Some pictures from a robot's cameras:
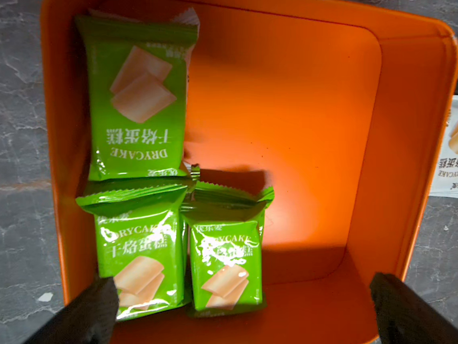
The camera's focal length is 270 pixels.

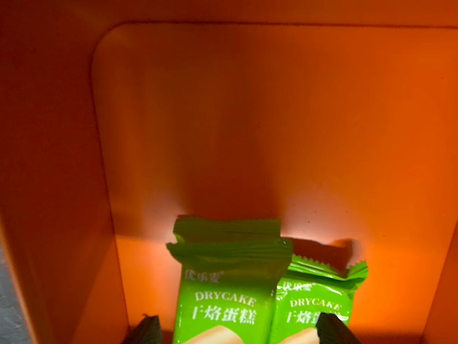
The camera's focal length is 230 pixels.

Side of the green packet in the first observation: left.
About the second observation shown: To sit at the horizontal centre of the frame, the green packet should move left.
